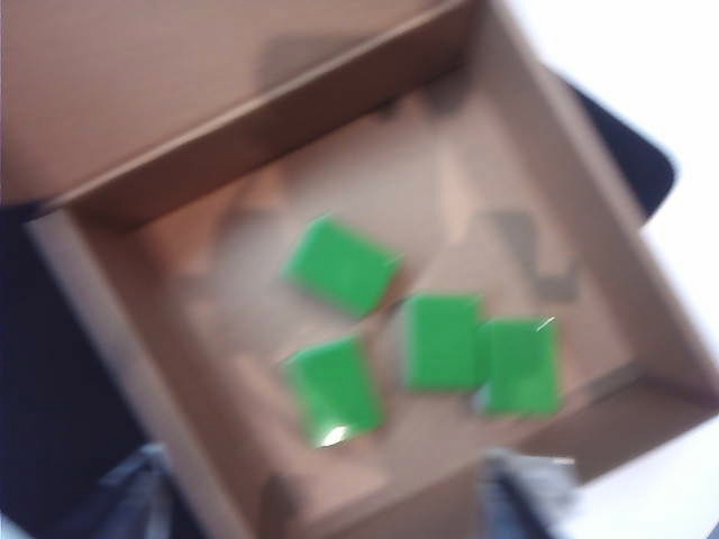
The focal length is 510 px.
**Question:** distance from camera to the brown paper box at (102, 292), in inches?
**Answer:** 7.7 in

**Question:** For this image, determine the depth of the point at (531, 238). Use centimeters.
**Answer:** 25.3 cm

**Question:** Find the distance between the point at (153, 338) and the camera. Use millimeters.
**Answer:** 212 mm

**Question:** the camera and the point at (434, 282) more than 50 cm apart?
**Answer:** no

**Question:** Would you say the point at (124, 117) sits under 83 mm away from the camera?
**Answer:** no

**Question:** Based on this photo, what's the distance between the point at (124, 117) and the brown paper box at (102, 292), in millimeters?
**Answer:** 66 mm

